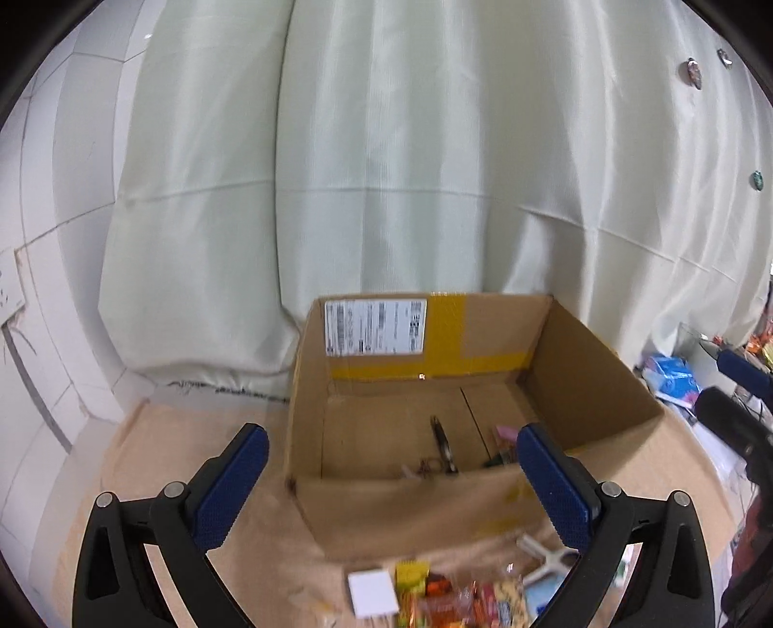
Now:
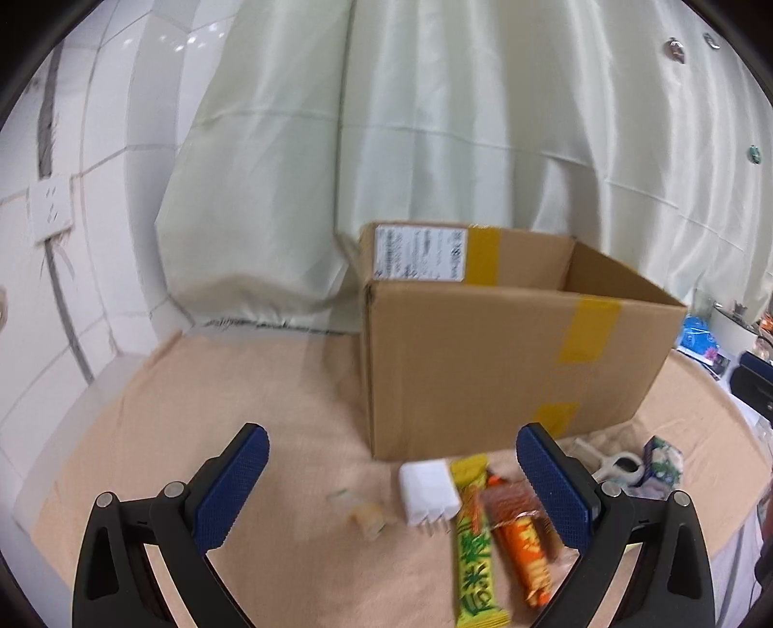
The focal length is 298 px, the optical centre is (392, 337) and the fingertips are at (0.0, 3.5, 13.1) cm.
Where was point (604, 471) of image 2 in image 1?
[546, 568]
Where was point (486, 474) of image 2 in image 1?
[425, 581]
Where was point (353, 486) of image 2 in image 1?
[309, 585]
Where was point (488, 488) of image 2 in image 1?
[425, 597]
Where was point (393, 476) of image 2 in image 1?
[343, 577]
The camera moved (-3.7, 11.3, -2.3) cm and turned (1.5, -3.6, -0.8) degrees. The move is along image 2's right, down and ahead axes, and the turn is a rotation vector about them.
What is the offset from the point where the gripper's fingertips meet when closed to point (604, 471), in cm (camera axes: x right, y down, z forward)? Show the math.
Match in image 1: (546, 568)
Lens distortion: too large to triangulate
Depth: about 20.8 cm
Right of the camera: about 20.2 cm
Down from the camera: about 12.7 cm
From the fingertips = (right, down, depth) - fingertips = (20.2, 12.7, 20.8) - (0.0, 3.5, 13.1) = (20.2, 9.2, 7.7) cm
Between the fingers? no
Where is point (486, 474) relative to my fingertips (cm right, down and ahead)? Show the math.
Match in image 1: (425, 581)
Lens distortion: too large to triangulate
Depth: about 21.8 cm
Right of the camera: about 7.7 cm
Down from the camera: about 11.2 cm
From the fingertips = (right, down, depth) - fingertips = (7.7, 11.2, 21.8) - (0.0, 3.5, 13.1) = (7.7, 7.7, 8.7) cm
Between the fingers? no
